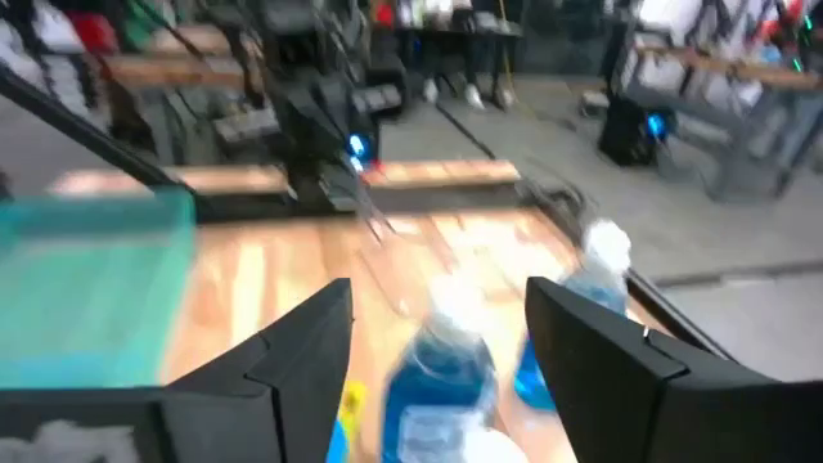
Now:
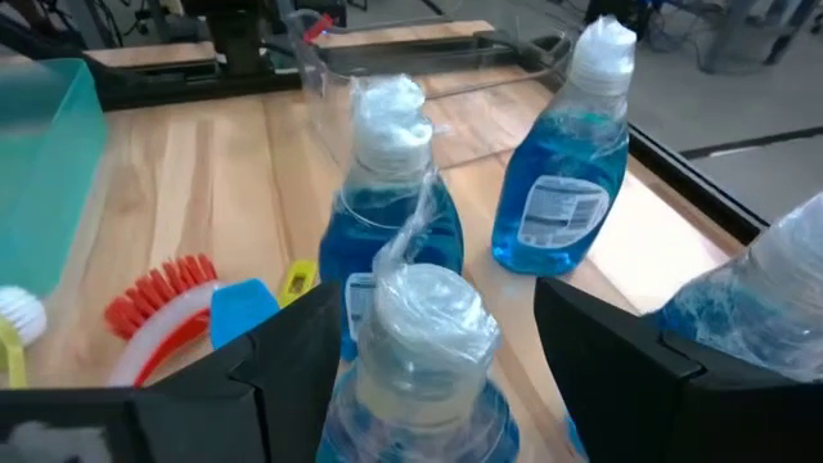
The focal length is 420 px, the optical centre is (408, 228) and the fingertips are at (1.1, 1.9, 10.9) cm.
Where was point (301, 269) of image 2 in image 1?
[355, 391]
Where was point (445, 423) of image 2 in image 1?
out of view
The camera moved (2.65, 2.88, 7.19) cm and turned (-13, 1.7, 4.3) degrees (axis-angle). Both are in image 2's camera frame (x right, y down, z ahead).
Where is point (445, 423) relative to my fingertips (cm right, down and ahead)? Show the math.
Same point in image 1: out of view, so can't triangulate
Estimated depth ≈ 9.6 cm
Right of the camera = (x - centre x) · depth / focal length = (445 - 408) · 9.6 / 420 = 0.8 cm
Down from the camera = (y - centre y) · depth / focal length = (423 - 228) · 9.6 / 420 = 4.5 cm
Offset = (right, down, depth) - fingertips = (0.8, 4.5, 9.6) - (1.1, 1.9, 10.9) = (-0.3, 2.6, -1.3) cm
If I closed now, would that point be between the fingertips? no
